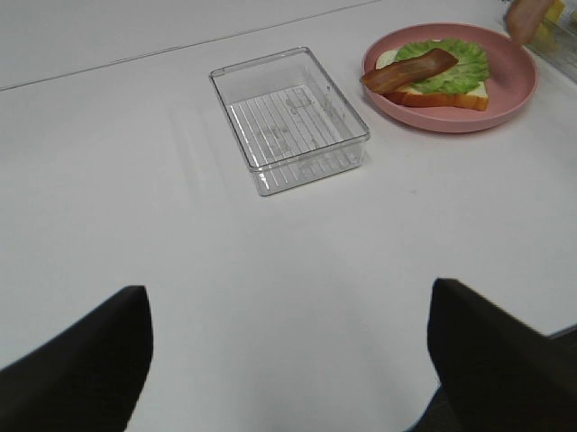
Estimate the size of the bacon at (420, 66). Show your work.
True span: about 11.3 cm
Edges: (367, 86), (451, 55)
Span in pixels = sqrt((451 - 367)^2 + (86 - 55)^2) = 90 px
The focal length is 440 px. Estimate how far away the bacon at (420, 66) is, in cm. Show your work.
Distance = focal length * true span / span in pixels = 440 * 11.3 / 90 = 55.2 cm
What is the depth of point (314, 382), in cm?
34.4
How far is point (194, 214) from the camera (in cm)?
46.6
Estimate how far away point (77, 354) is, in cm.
8.4
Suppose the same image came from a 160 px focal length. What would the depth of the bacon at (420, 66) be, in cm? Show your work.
Distance = focal length * true span / span in pixels = 160 * 11.3 / 90 = 20.1 cm
